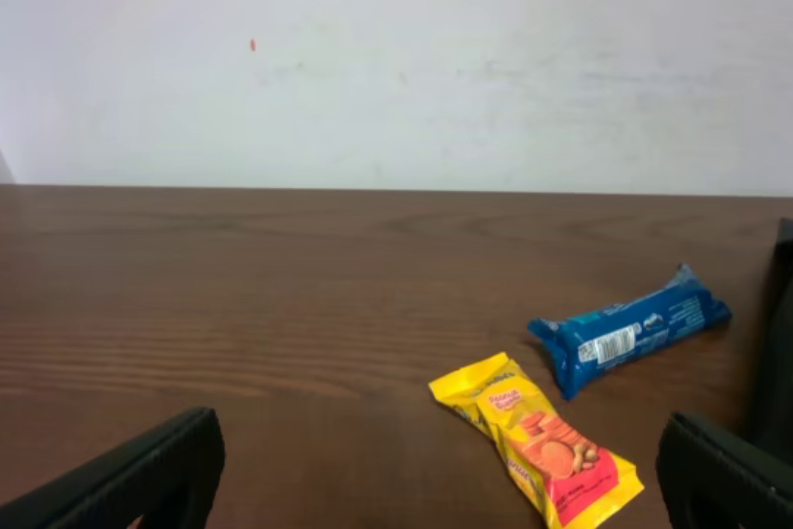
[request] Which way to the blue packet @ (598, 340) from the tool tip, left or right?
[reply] Right.
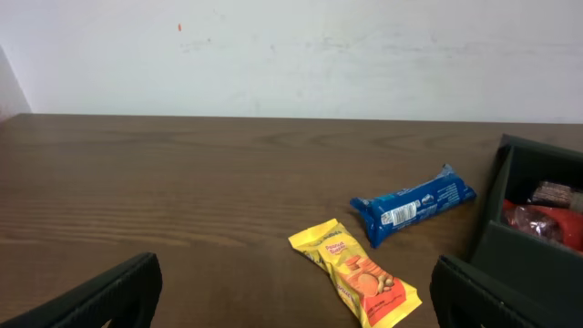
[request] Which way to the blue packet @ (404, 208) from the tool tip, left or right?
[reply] Right.
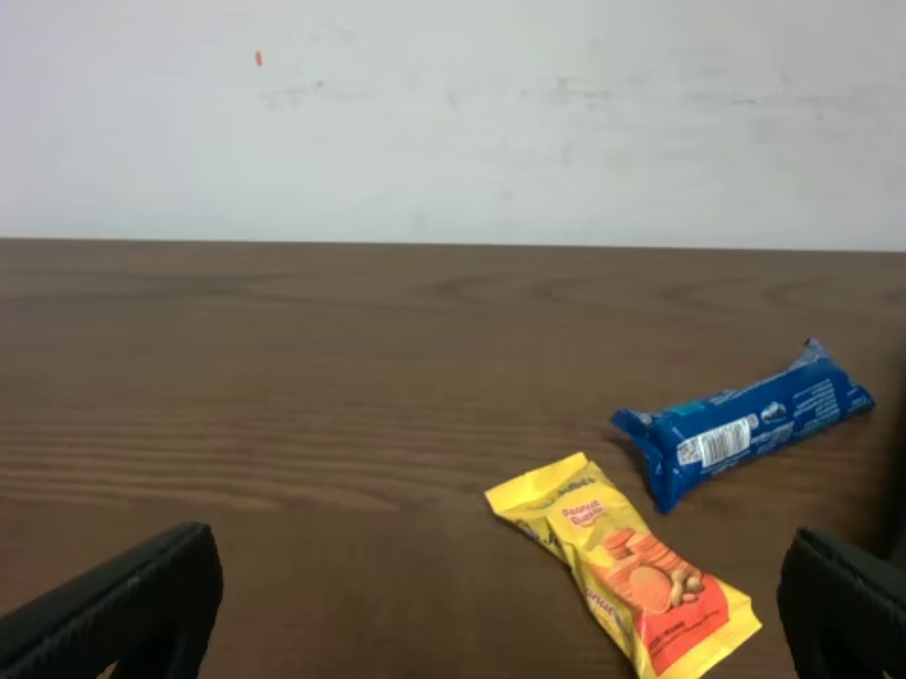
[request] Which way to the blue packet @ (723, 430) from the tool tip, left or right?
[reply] Right.
